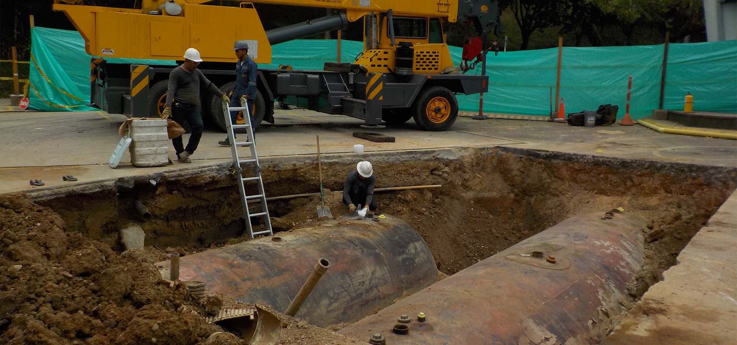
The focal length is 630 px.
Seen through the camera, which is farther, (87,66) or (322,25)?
(87,66)

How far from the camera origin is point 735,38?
15453mm

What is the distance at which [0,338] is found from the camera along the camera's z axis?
327cm

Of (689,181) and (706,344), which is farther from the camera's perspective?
(689,181)

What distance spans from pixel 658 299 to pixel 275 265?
9.89ft

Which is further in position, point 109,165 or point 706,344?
point 109,165

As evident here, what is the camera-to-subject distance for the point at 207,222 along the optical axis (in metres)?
7.89

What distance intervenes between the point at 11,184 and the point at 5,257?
8.10 feet

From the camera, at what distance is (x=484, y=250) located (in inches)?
362

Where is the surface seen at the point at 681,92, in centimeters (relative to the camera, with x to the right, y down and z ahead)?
(709, -182, 1437)

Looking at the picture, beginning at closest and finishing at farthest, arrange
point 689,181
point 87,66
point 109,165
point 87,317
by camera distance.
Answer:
point 87,317 → point 109,165 → point 689,181 → point 87,66

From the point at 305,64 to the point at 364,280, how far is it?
1106cm

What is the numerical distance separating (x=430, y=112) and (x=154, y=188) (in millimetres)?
6568

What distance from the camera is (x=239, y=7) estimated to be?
37.1 ft

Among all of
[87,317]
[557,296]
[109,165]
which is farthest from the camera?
[109,165]

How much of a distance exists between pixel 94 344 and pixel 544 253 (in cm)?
402

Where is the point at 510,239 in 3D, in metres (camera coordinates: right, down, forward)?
(2.11, 1.00, 9.41)

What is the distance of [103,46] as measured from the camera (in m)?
9.68

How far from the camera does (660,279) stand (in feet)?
20.5

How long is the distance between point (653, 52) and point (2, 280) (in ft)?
47.0

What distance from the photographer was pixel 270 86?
11172mm

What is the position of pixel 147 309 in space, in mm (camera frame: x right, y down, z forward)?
(-1286, 795, 3680)

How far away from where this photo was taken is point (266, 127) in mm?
12086
